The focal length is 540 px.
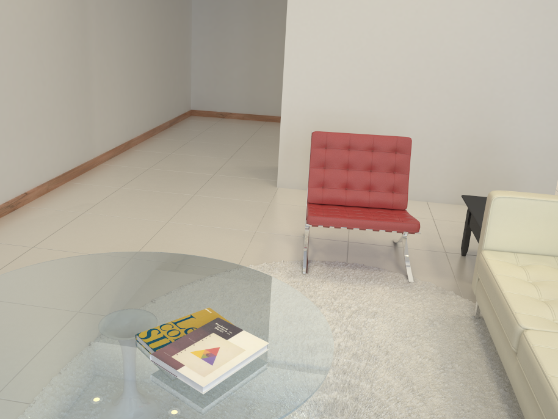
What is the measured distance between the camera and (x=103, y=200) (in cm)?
458

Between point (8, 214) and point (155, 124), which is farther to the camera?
point (155, 124)

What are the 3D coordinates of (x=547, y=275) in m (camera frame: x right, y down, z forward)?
(1.29, 0.31, 2.64)

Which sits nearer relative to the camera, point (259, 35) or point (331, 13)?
point (331, 13)

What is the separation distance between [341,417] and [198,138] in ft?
17.4

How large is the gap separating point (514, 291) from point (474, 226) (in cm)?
121

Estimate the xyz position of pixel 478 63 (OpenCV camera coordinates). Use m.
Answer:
(1.70, -1.24, 4.59)

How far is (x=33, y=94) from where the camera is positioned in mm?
4326

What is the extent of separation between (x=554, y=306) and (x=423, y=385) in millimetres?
657

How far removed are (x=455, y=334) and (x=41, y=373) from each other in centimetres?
205

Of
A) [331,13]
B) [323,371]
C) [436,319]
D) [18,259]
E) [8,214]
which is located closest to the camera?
[323,371]

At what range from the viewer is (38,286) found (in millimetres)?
2313

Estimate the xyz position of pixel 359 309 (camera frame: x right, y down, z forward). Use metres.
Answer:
(0.45, 0.56, 3.09)

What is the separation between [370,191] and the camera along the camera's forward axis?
378cm

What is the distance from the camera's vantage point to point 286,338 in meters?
2.06

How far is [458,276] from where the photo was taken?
11.7ft

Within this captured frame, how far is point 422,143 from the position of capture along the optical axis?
4.88 meters

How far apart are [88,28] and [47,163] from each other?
1415 millimetres

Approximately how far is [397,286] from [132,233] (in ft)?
6.31

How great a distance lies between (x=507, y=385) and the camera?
2.52m

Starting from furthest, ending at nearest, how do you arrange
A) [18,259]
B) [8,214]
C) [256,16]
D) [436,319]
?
[256,16], [8,214], [18,259], [436,319]

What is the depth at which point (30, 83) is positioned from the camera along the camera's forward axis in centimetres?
427

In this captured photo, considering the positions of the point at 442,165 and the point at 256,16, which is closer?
the point at 442,165
